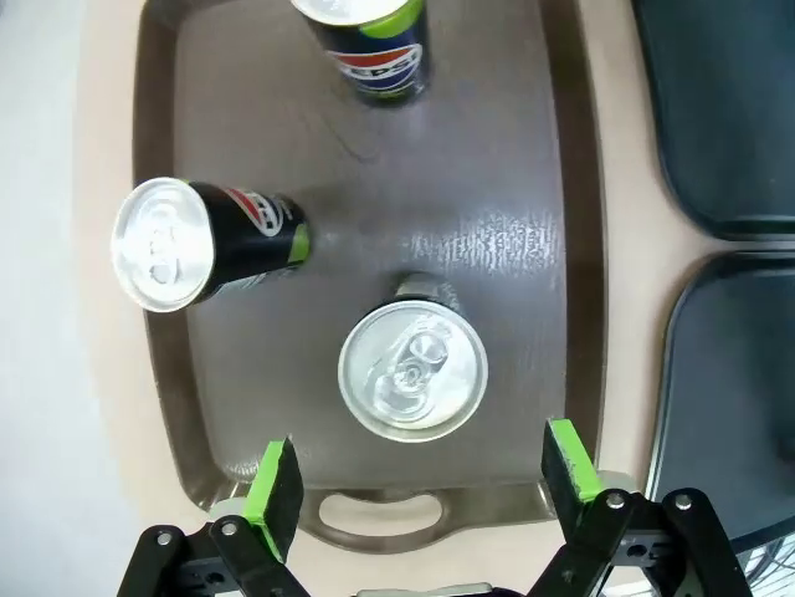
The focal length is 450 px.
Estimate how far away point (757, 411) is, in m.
0.270
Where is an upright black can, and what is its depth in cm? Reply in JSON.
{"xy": [413, 368], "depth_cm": 15.2}
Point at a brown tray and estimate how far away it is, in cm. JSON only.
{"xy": [522, 200], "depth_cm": 25.3}
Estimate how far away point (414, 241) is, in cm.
26.3
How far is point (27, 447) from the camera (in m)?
0.334
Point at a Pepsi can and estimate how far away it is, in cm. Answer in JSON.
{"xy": [374, 42], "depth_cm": 15.1}
